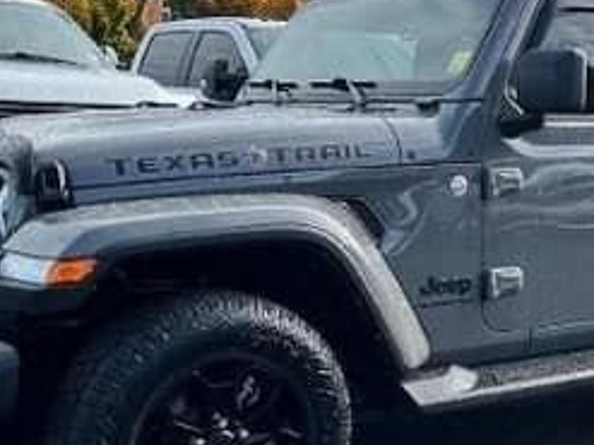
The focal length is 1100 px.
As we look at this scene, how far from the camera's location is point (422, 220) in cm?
345

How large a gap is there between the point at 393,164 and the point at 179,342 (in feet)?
2.93

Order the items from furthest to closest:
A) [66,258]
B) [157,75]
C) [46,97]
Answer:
[157,75] → [46,97] → [66,258]

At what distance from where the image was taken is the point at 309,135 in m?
3.35

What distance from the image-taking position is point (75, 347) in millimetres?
3302

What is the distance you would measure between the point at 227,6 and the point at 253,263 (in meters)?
48.1

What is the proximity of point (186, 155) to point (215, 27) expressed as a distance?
279 inches

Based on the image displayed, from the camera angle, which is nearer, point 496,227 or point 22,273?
point 22,273

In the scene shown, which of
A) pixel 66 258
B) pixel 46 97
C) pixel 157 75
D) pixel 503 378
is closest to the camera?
pixel 66 258

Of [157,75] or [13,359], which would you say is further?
[157,75]

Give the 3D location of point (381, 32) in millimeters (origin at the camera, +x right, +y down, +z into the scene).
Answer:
(317, -713, 4146)

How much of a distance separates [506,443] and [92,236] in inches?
87.1

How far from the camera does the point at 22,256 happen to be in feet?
9.66

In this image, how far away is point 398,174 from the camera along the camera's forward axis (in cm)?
342

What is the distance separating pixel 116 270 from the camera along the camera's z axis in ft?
10.1

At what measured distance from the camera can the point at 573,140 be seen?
3.74 m

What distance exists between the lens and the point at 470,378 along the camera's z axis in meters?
3.53

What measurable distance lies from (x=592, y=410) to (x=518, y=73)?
1.97 m

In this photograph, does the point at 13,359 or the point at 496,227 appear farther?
the point at 496,227

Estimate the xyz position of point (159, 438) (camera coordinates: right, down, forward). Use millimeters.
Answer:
(-374, 598, 3111)

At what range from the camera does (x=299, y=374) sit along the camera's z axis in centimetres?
316

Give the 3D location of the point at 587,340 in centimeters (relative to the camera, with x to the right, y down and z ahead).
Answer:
(104, 42, 387)

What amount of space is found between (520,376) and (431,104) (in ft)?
3.11
